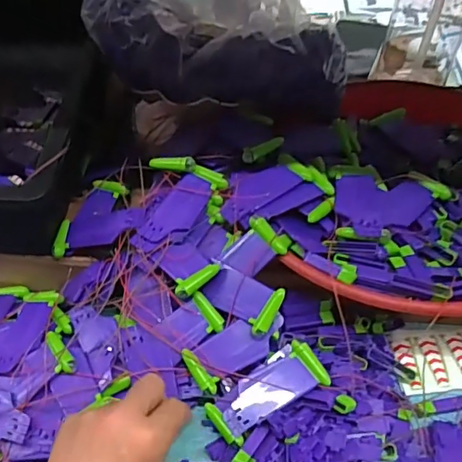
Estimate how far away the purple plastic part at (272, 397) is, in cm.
40.5
